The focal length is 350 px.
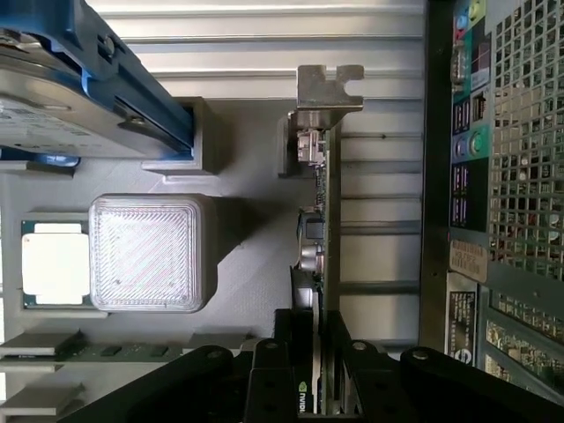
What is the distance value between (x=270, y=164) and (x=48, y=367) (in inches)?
6.91

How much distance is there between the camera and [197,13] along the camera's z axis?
22.5 centimetres

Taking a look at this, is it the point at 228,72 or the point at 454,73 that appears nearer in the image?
the point at 454,73

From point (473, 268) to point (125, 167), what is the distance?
211mm

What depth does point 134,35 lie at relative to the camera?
226 mm

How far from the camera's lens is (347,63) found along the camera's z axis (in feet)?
0.73

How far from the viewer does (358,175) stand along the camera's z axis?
8.92 inches

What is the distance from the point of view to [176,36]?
22.6 cm

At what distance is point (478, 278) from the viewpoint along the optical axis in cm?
17.4

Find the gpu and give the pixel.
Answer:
(322, 219)

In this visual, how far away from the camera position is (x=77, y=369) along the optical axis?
0.22 metres

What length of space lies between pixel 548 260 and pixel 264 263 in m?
0.14

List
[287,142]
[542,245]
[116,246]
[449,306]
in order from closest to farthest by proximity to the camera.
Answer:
[116,246] < [542,245] < [287,142] < [449,306]

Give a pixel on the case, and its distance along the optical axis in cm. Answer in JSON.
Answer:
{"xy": [515, 131], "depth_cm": 14.9}

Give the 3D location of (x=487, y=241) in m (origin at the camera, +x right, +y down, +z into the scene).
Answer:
(0.101, 0.013, 0.168)

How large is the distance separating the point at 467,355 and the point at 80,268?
239 millimetres

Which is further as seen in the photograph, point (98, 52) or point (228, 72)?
point (228, 72)

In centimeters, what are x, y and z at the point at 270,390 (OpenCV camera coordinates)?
(-0.2, 4.1, 8.1)

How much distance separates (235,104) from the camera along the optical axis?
0.728 feet
